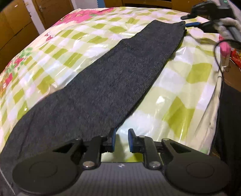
Query: Under 2.7 centimeters from the camera, the spot at x=171, y=180? Return a boolean.
Result: False
Query: Under 50 centimeters from the camera, the spot at x=76, y=99? Return a boolean.
Result: True
Query: Under 40 centimeters from the camera, the green-checked sheet at x=177, y=93? Return a boolean.
Result: True
Query: Under 40 centimeters from the camera, the spot at x=95, y=71? Return a boolean.
Result: True
Query: Under 8 centimeters from the camera, the spot at x=71, y=132? Return a boolean.
Result: False
Query: Under 30 centimeters from the camera, the spot at x=69, y=85? Return a boolean.
Result: True
Query: How far off is the green-checked sheet at x=177, y=93 from the spot at x=28, y=96? (in cm) A rough figure will do. Reply in plain English.
Result: My estimate is 39 centimeters.
Query: The spot at x=28, y=96 is it farther from camera than the spot at x=80, y=135? Return a boolean.
Result: True
